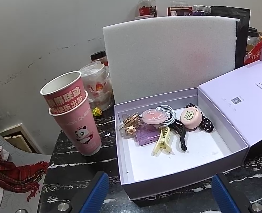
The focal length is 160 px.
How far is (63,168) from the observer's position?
341 mm

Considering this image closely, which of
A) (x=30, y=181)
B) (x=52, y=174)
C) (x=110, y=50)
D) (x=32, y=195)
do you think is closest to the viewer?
(x=52, y=174)

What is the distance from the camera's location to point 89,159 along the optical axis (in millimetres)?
348

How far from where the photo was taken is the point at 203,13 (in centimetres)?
38.0

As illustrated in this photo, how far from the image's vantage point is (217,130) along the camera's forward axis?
1.053 ft

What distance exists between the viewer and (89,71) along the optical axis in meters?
0.43

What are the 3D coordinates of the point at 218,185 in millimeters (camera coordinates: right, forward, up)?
(54, 82, -49)

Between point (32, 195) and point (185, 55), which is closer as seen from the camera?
point (185, 55)

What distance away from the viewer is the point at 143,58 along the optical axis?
0.40 meters

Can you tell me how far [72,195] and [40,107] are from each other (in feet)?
1.95

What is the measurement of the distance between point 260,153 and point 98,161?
1.161ft

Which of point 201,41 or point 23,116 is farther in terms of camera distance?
point 23,116

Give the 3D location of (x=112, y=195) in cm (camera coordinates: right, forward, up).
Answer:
(-4.0, 26.3, -15.7)

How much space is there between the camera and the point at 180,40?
0.36 metres

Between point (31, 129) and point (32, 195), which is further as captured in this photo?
point (31, 129)

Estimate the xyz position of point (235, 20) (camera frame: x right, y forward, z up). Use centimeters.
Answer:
(25.1, 31.2, 23.6)

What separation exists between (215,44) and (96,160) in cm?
39.9

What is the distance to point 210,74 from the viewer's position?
0.39 metres

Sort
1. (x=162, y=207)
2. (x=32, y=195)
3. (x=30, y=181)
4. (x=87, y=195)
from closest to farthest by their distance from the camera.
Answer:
(x=87, y=195) → (x=162, y=207) → (x=32, y=195) → (x=30, y=181)

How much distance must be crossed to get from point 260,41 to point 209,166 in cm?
38.6

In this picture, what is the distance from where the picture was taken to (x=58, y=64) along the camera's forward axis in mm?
624

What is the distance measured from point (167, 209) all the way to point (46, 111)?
0.73 metres

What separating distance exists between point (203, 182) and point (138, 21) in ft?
1.25
